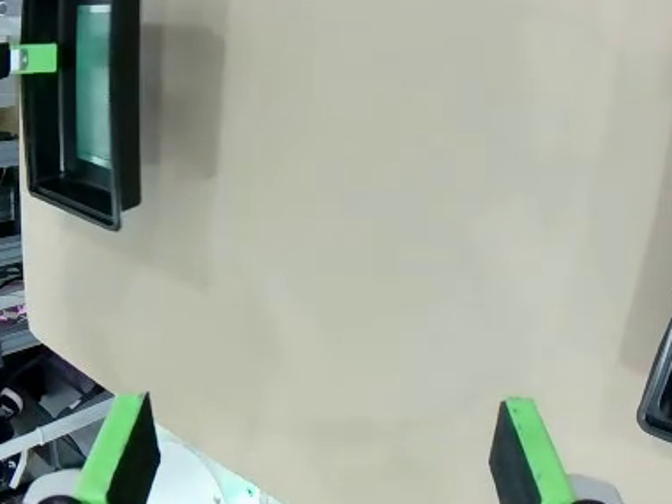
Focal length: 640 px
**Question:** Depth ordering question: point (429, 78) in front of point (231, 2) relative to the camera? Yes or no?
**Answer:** Yes

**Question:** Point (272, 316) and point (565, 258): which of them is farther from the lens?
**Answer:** point (272, 316)

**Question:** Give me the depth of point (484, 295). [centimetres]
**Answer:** 33.4

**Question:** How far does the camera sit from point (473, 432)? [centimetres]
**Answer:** 35.2

